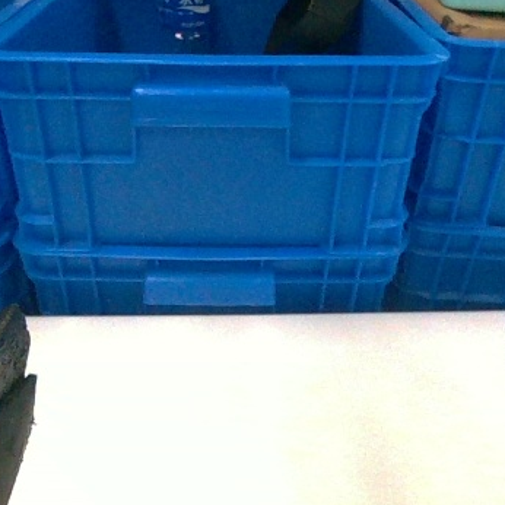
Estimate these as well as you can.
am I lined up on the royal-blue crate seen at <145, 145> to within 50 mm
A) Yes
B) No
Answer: B
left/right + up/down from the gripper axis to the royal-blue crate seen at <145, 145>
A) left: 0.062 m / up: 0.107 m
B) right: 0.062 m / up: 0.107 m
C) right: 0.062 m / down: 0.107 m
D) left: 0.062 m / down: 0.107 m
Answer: D
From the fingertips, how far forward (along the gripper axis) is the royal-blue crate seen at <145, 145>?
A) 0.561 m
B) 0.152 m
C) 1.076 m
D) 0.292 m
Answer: D
